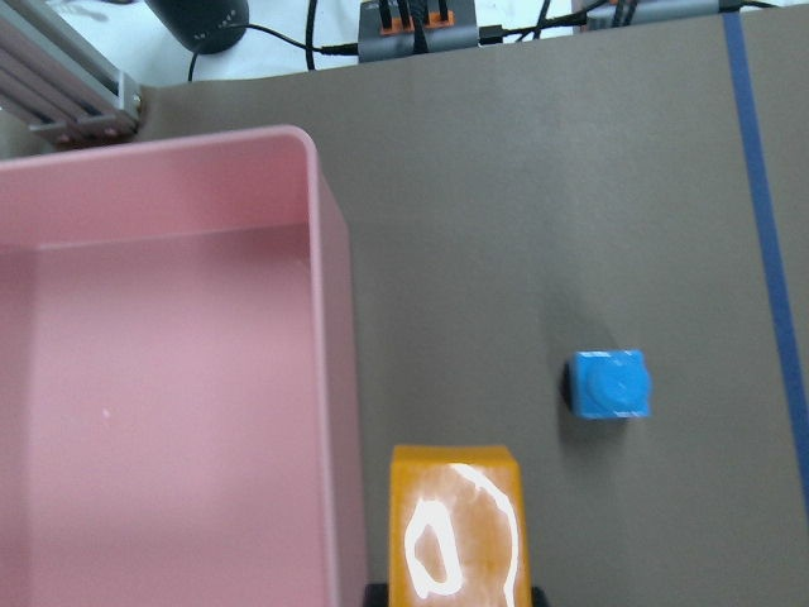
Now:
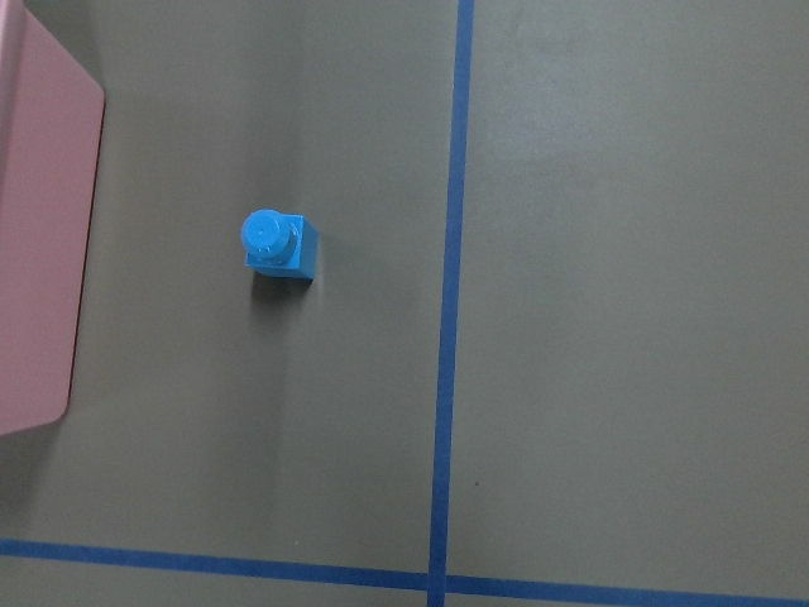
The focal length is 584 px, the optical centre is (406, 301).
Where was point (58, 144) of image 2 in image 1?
[344, 298]
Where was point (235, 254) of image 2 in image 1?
[532, 393]
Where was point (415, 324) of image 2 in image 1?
[765, 456]
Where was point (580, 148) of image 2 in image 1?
out of view
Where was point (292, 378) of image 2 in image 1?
[628, 534]
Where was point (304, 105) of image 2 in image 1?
[581, 215]
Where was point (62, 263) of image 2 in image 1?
[354, 430]
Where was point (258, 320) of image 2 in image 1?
[574, 468]
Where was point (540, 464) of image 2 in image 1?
out of view
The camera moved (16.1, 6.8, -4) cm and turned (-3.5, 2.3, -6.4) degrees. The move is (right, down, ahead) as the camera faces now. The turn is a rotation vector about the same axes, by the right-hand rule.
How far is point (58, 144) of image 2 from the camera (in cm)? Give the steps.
Same point in image 1: (344, 298)
Lens distortion: small
Corrected for the turn = (344, 298) rotated by (3.5, -2.3, 6.4) degrees = (323, 254)
Disparity in x = 323 - 58 = 265 px
Pixels from centre = 323 - 406 = -83 px
Depth = (focal length · move right - pixels from centre · move ahead) / disparity = (584 · 16.1 - (-83) · (-4)) / 265 = (9402.4 - 332) / 265 = 9070.4 / 265 = 34.2 cm
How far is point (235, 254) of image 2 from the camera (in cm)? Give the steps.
Same point in image 1: (532, 393)
Lens distortion: small
Corrected for the turn = (532, 393) rotated by (3.5, -2.3, 6.4) degrees = (498, 368)
Disparity in x = 498 - 235 = 263 px
Pixels from centre = 498 - 406 = 92 px
Depth = (focal length · move right - pixels from centre · move ahead) / disparity = (584 · 16.1 - 92 · (-4)) / 263 = (9402.4 - (-368)) / 263 = 9770.4 / 263 = 37.1 cm
